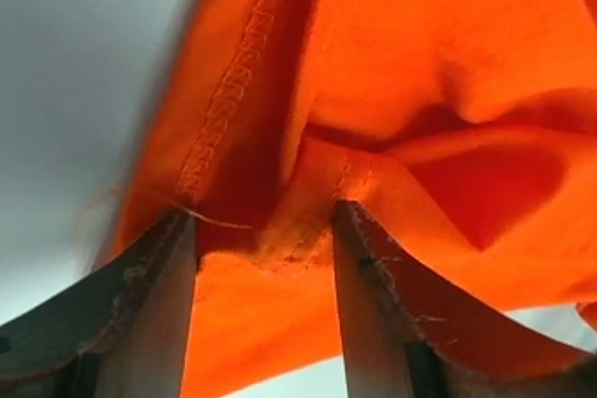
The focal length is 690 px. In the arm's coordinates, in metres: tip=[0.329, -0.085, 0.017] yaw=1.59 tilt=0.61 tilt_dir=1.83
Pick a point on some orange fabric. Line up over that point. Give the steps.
Orange fabric: at (511, 11)
Spot straight below the gripper: (260, 217)
Error right in the picture ≈ 0.056 m
Error up in the picture ≈ 0.038 m
Picture right, in the arm's axes = (cos(yaw), sin(yaw)) = (cos(1.59), sin(1.59)) = (-0.019, 1.000)
Picture up, in the arm's axes = (-sin(yaw), cos(yaw)) = (-1.000, -0.019)
Move = error right × picture right + error up × picture up = 0.056 × (-0.019, 1.000) + 0.038 × (-1.000, -0.019) = (-0.039, 0.055) m
New position = tip + move = (0.329, -0.085) + (-0.039, 0.055) = (0.290, -0.030) m
Distance to move = √((-0.039)² + 0.055²) = 0.067 m
Already lined up (within 0.02 m)? 0.067 ≥ 0.02, so no
